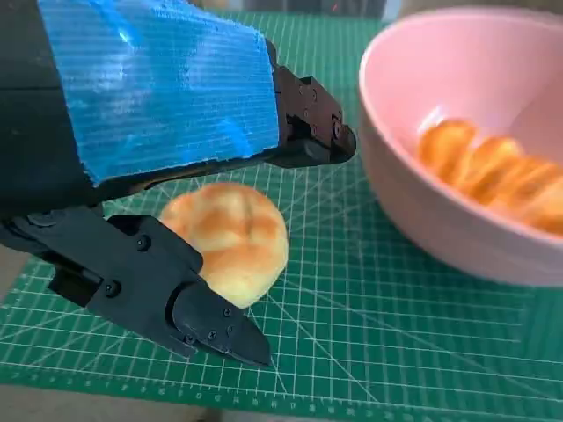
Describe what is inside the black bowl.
The bowl is pink, not black; it holds a golden-brown, bread-like item.
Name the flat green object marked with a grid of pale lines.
A cutting mat
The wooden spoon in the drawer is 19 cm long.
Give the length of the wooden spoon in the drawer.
19 cm
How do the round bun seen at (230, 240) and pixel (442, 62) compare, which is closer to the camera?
round bun seen at (230, 240)
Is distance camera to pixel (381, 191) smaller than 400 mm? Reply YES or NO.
YES
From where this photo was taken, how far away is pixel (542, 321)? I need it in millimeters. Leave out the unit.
202
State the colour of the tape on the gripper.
The tape on the gripper is blue.
